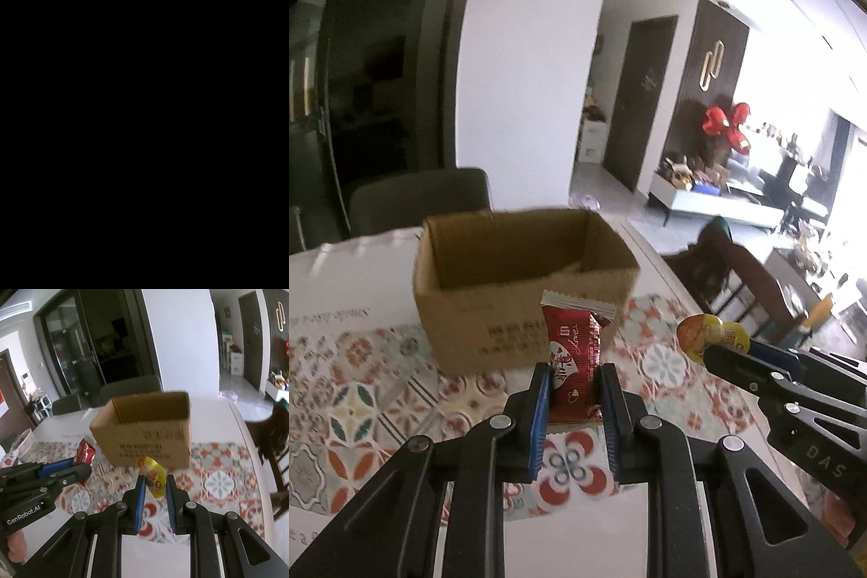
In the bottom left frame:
Find the distance between the patterned worktop seen at (220, 482) and the surface at (155, 400). about 28.0cm
Does the patterned worktop seen at (220, 482) appear closer to the camera than the surface at (265, 450) in this picture? Yes or no? yes
From this vantage point, how far off is the surface at (155, 400)? about 38.2cm
Please report the distance between the lens and the surface at (233, 461). about 30.4cm
